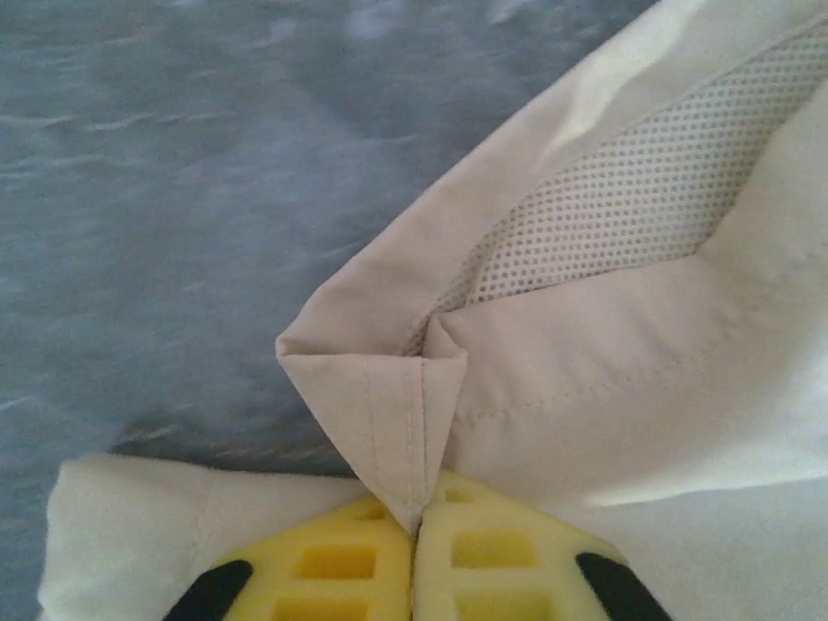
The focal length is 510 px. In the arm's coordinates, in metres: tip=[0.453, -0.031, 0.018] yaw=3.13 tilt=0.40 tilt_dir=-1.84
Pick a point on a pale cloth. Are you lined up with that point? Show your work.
Pale cloth: pixel (644, 404)
Spot straight below the gripper: (412, 493)
Offset right in the picture ≈ 0.045 m
Offset up in the picture ≈ 0.017 m
Picture right, in the arm's axes = (cos(yaw), sin(yaw)) = (cos(3.13), sin(3.13)) = (-1.000, 0.012)
Picture up, in the arm's axes = (-sin(yaw), cos(yaw)) = (-0.012, -1.000)
Move = offset right · picture right + offset up · picture up = 0.045 · (-1.000, 0.012) + 0.017 · (-0.012, -1.000) = (-0.045, -0.016) m
New position = tip + move = (0.453, -0.031) + (-0.045, -0.016) = (0.408, -0.047) m
Length of the move = √((-0.045)² + (-0.016)²) = 0.048 m
Lined up (within 0.02 m)? 0.048 ≥ 0.02, so no
